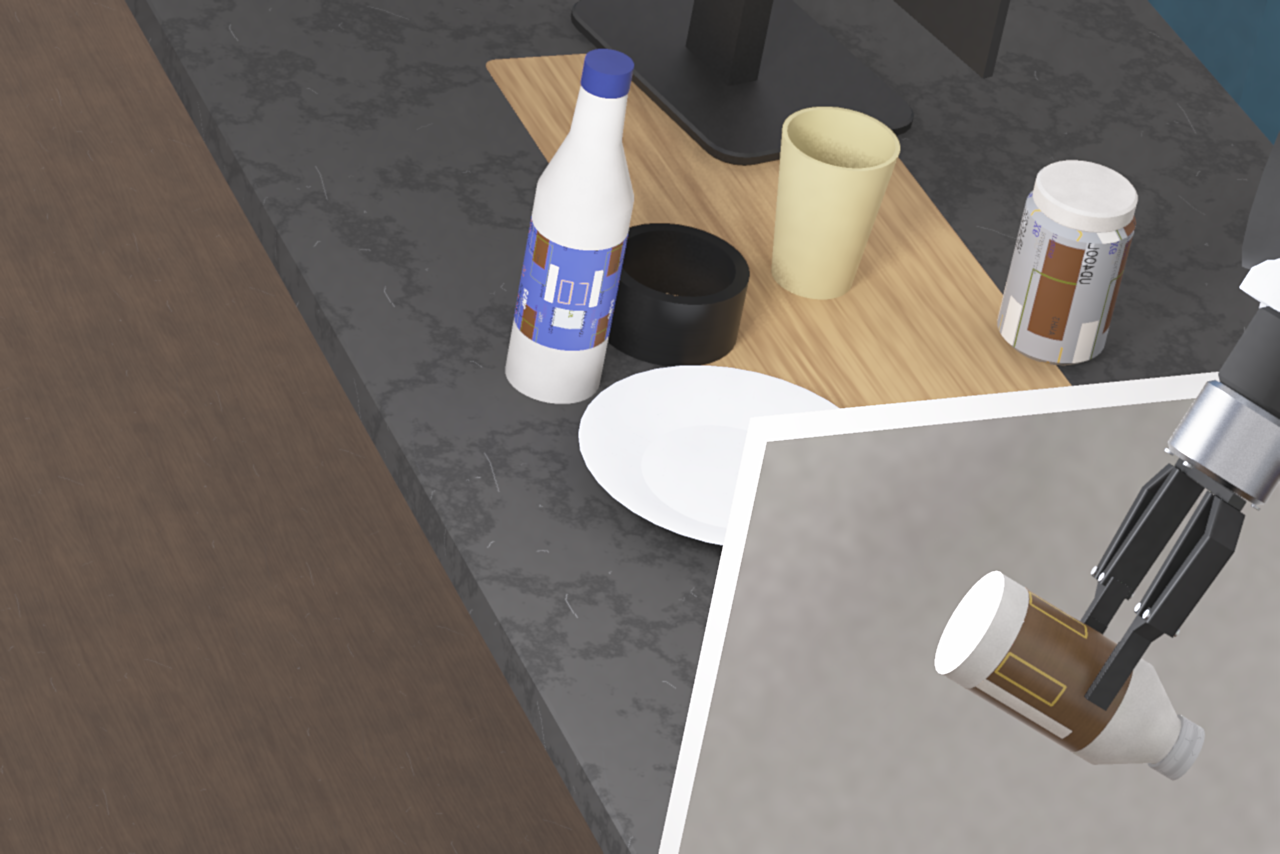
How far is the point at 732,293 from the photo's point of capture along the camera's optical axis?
3012 mm

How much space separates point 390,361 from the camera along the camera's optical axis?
2974mm

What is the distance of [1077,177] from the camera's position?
120.39 inches

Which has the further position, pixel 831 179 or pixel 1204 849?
pixel 831 179

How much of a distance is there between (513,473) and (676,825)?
16.48 inches

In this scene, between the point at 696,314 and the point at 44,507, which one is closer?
the point at 696,314

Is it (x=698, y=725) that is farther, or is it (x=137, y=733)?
(x=137, y=733)

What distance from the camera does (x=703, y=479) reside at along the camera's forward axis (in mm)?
2916

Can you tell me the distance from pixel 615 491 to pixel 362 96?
1.587ft

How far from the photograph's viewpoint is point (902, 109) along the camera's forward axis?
331.2 centimetres

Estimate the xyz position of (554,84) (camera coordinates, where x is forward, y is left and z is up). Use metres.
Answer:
(3.284, 0.059, 0.237)

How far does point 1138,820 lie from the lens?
265.8cm

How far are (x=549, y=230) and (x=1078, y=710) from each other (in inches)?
27.50

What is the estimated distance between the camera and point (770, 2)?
3276 millimetres

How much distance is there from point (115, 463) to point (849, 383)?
128.2 cm

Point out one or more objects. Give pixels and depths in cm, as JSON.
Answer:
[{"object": "jar", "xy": [1068, 263], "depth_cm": 304.2}, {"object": "bottle", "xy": [1056, 676], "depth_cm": 230.4}]

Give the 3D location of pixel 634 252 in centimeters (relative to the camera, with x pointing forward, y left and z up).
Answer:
(305.9, 0.4, 11.2)

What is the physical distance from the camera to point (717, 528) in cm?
287.2
